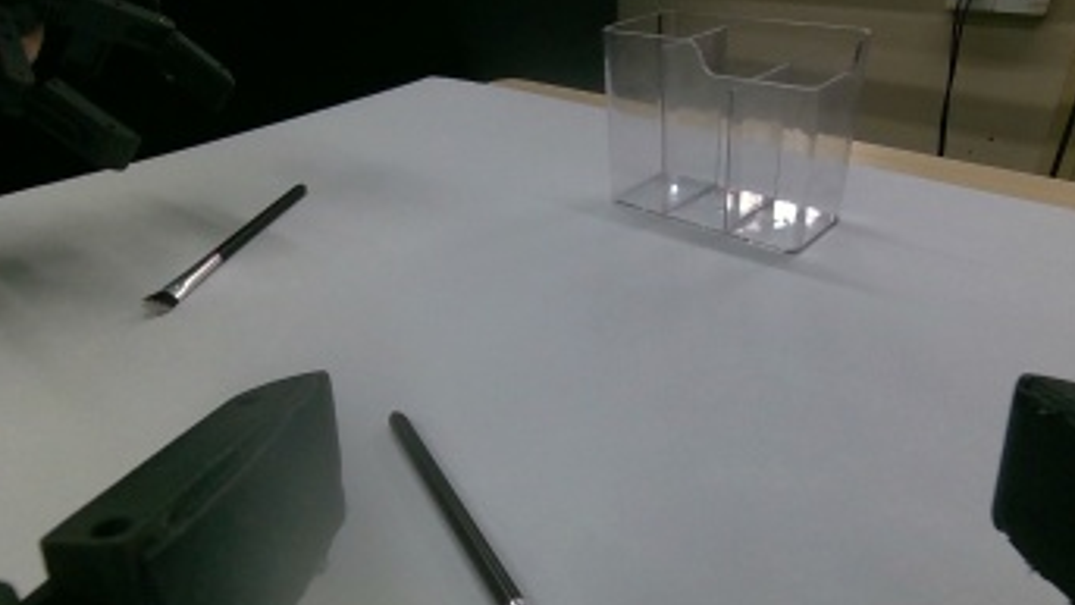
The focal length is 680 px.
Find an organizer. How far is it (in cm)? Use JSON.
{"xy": [731, 92], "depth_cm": 33.0}
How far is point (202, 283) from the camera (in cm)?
36.3
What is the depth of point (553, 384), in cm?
27.8
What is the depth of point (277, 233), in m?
0.410
